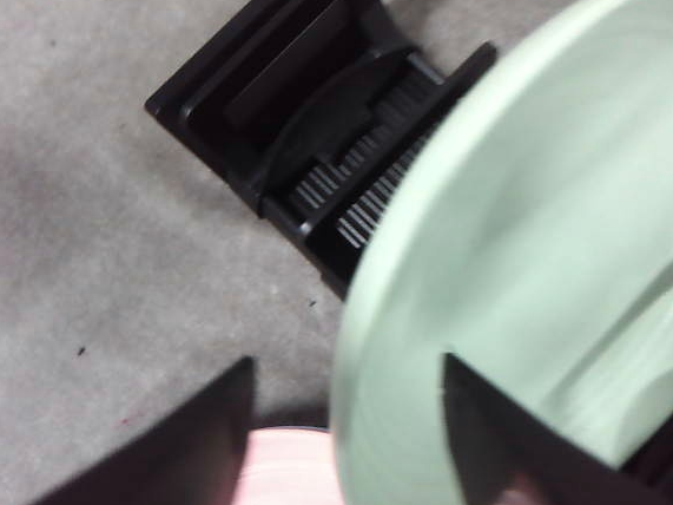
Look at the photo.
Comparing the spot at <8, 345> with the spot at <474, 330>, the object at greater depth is the spot at <8, 345>.
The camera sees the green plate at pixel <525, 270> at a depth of 17 centimeters.
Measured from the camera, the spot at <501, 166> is 13 centimeters away.
